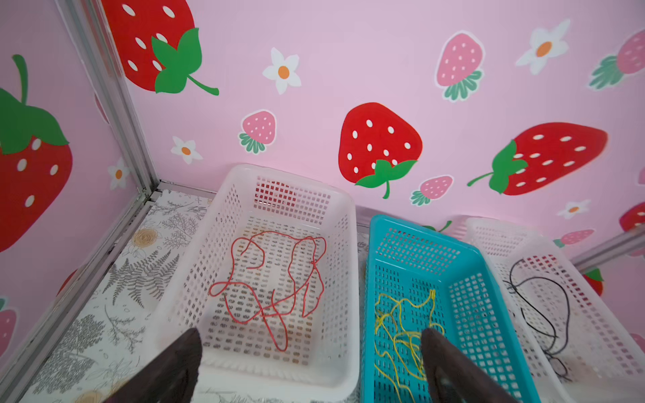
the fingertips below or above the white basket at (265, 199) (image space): below
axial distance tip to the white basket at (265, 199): 41 cm
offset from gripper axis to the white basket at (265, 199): 10 cm to the left, 12 cm down
